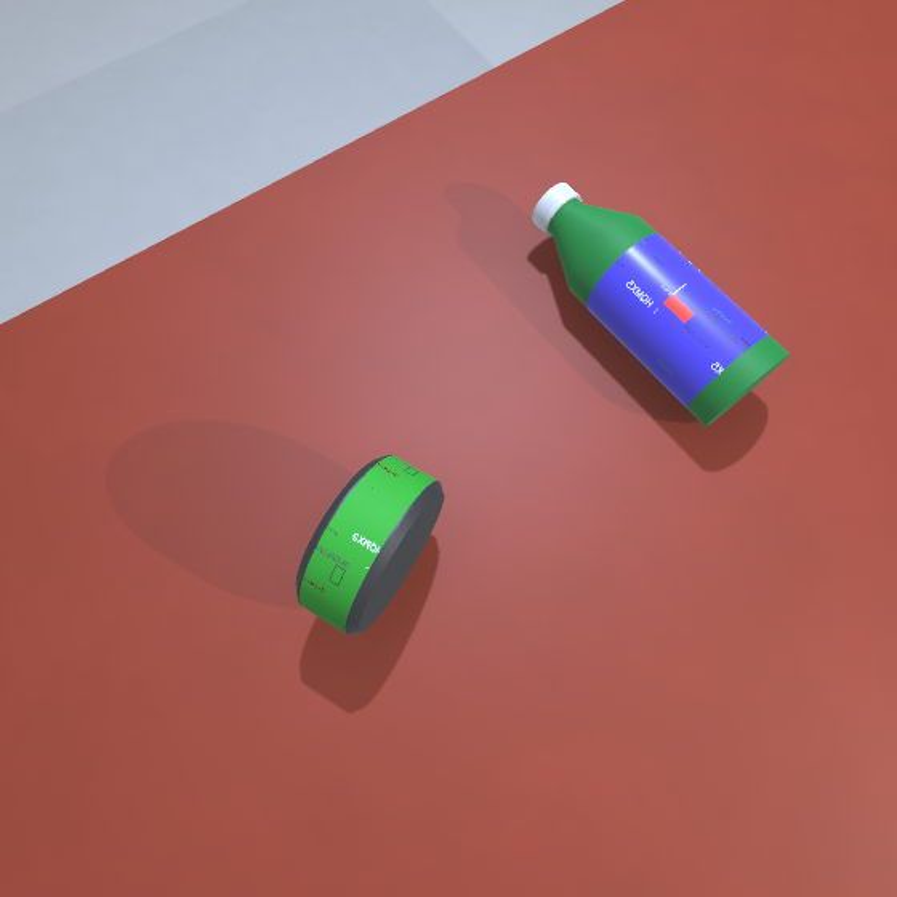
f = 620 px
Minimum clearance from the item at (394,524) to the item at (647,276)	6 inches
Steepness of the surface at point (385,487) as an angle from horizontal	27°
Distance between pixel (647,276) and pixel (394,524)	8 inches
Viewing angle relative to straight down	20°
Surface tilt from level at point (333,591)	45°
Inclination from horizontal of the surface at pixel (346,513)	1°
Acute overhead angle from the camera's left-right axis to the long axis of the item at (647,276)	52°
